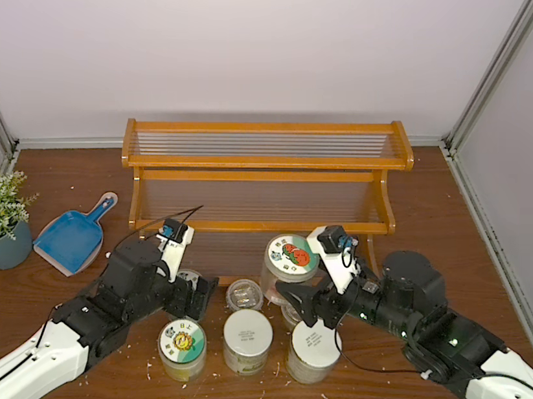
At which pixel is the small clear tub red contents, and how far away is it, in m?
(243, 293), 0.893 m
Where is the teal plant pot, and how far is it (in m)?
(8, 251), 0.915 m
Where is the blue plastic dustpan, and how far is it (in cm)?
(70, 240), 104.8 cm
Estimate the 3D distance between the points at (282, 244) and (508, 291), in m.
0.586
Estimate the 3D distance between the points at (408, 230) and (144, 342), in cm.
65.3
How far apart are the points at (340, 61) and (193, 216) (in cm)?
59.4
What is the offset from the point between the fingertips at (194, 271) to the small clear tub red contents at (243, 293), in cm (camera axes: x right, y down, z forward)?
9.1, 5.5, 6.8
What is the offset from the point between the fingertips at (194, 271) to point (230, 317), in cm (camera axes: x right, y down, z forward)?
6.4, 8.1, 0.1
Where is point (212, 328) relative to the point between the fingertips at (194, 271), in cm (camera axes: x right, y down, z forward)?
3.2, 9.9, 0.1
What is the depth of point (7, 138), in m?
1.254
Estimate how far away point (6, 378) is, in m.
0.493
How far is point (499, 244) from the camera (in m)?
1.092
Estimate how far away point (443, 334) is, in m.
0.568
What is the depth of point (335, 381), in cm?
84.2
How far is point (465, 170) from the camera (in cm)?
124.3
